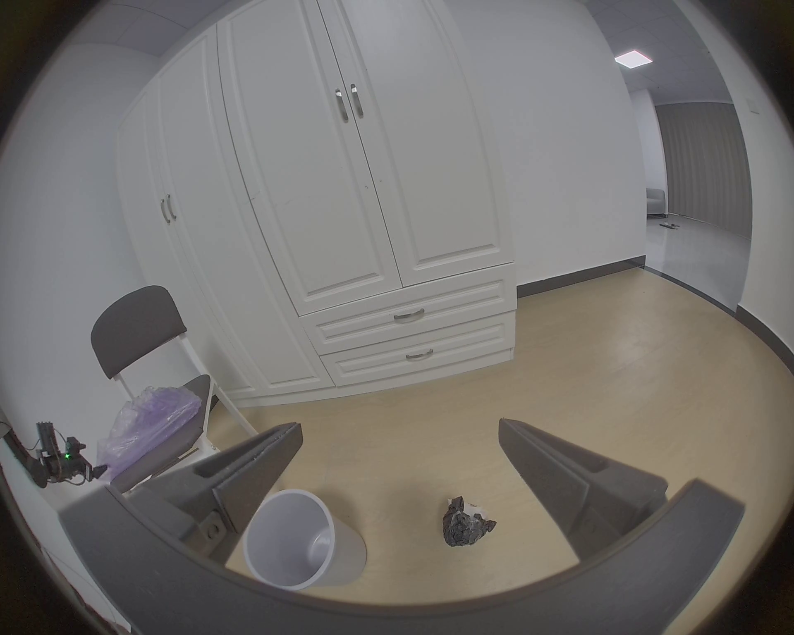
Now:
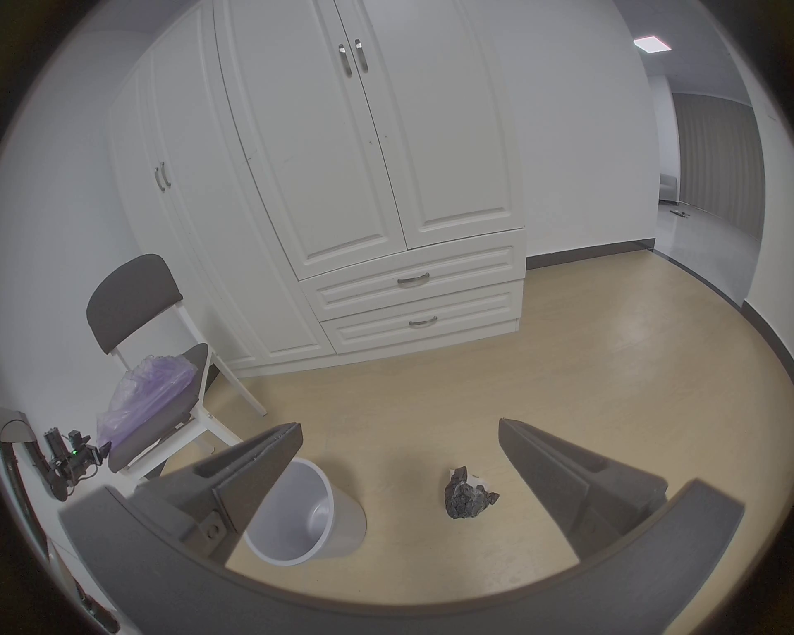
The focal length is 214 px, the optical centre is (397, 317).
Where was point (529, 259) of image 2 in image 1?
[520, 288]
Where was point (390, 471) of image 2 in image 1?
[389, 501]
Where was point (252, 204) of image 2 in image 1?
[254, 242]
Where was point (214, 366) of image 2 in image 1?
[215, 396]
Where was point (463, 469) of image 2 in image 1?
[459, 499]
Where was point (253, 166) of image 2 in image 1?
[256, 206]
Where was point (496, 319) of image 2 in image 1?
[491, 350]
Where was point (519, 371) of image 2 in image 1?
[515, 399]
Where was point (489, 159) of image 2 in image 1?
[478, 199]
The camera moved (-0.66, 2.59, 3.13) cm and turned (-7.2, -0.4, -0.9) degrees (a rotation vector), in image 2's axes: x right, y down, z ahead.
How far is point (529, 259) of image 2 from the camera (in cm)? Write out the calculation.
Same point in image 1: (520, 288)
Lens distortion: too large to triangulate
Estimated depth ≈ 121.2 cm
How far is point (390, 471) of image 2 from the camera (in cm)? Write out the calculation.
Same point in image 1: (389, 501)
Lens distortion: too large to triangulate
Estimated depth ≈ 53.7 cm
